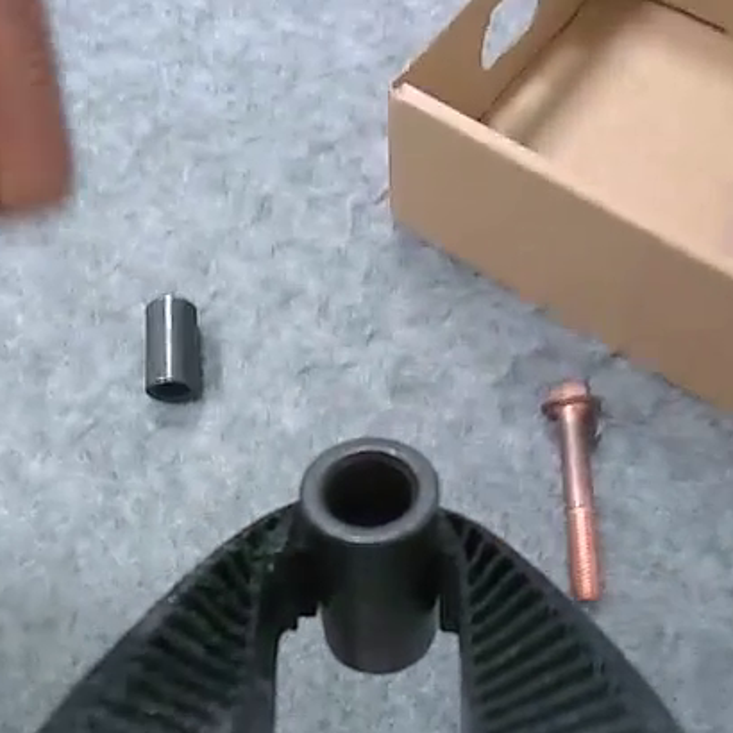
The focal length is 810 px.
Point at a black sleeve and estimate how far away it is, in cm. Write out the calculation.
Pixel: (372, 546)
Opposite edges: (311, 560), (438, 551)
Size in pixels = √((438 - 311)² + (560 - 551)²) = 127 px
True size ≈ 1.9 cm
Distance = focal length · true size / size in pixels = 810 · 1.9 / 127 = 12.1 cm
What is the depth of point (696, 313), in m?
0.251
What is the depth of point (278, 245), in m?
0.311
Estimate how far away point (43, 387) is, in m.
0.284
